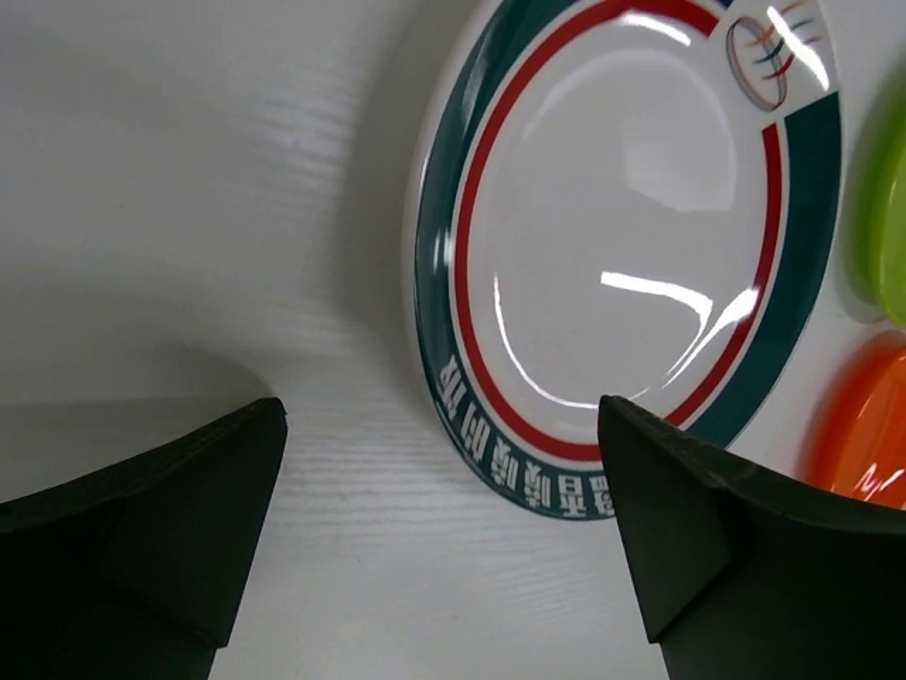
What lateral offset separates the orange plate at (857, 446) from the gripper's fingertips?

I'd say 24.9 centimeters right.

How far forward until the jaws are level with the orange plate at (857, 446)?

8.0 centimeters from the fingertips.

